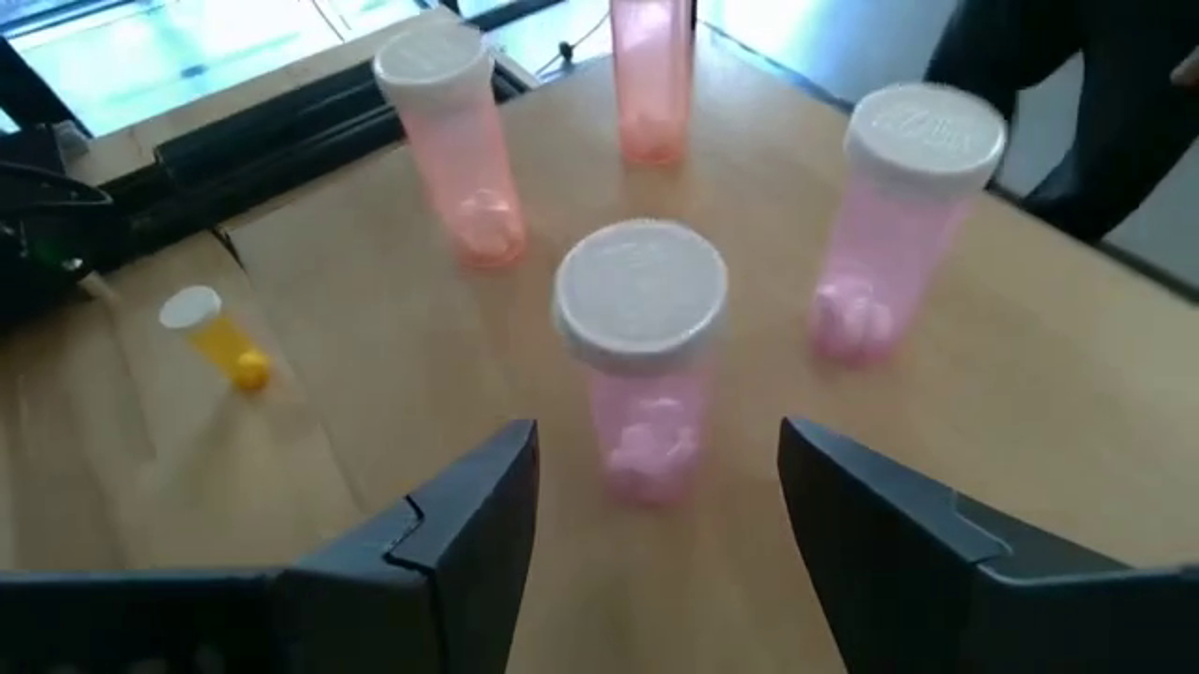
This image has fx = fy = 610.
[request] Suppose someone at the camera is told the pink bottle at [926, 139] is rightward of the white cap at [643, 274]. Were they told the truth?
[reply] Yes
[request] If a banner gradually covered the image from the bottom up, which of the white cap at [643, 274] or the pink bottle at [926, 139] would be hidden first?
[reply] The white cap
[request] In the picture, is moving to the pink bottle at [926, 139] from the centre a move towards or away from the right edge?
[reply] Towards
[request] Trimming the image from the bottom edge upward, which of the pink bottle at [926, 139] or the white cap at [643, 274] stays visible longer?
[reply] The pink bottle
